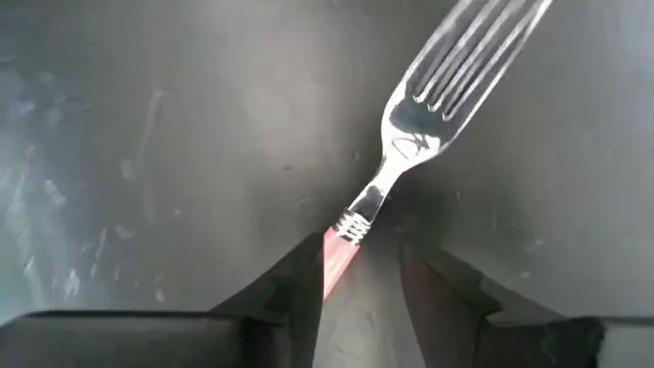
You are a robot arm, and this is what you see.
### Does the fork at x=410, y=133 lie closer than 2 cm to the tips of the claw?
Nope.

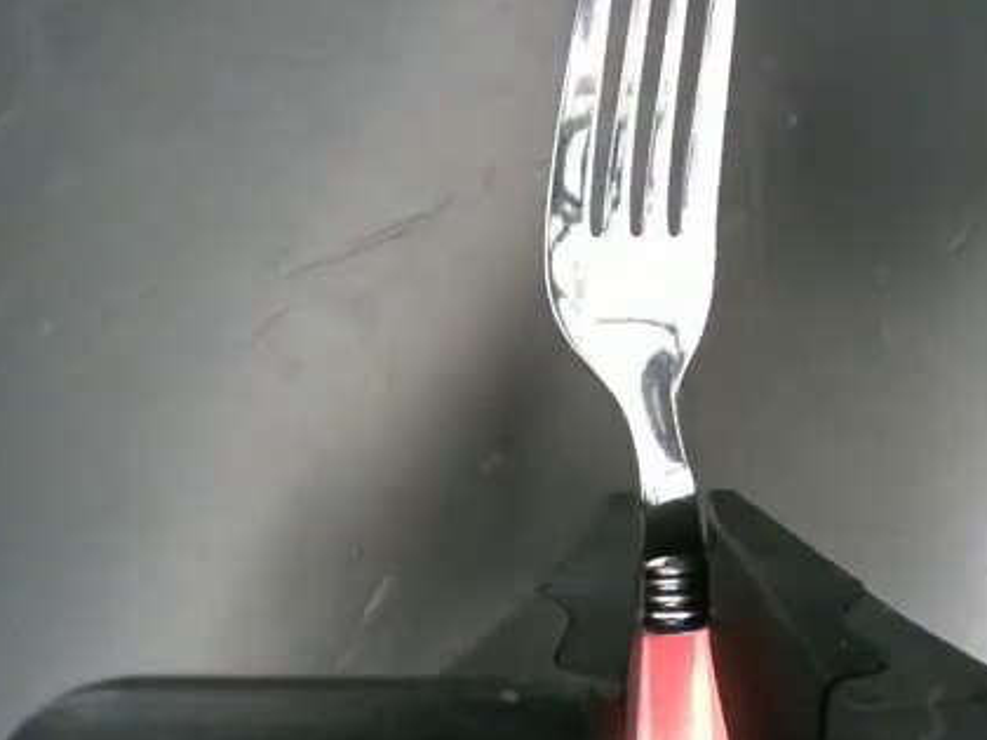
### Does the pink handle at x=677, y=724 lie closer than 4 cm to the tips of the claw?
Yep.

